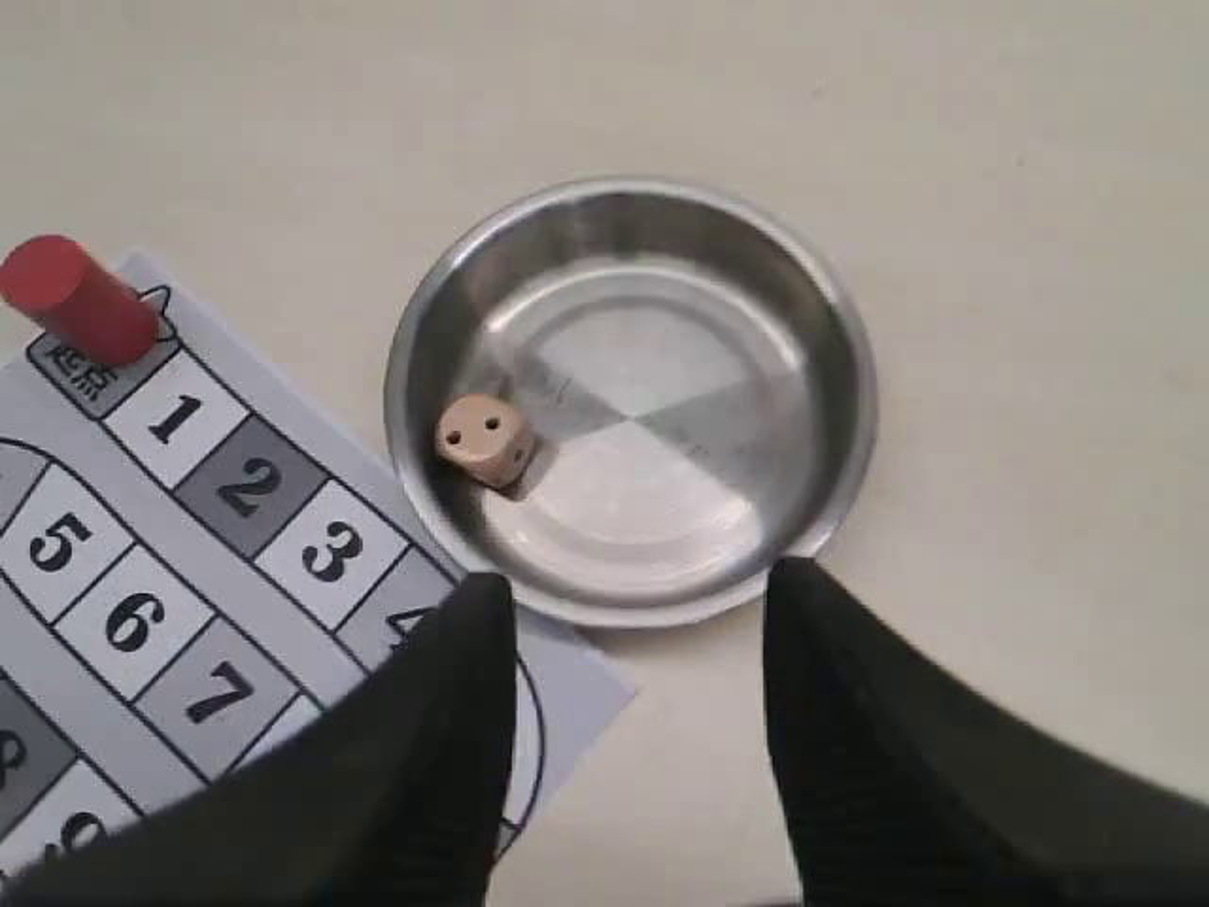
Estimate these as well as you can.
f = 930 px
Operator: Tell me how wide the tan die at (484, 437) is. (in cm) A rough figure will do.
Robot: 4 centimetres
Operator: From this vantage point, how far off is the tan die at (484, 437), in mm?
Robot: 352 millimetres
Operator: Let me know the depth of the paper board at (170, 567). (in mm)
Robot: 365 millimetres
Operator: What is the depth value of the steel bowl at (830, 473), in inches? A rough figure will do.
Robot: 14 inches
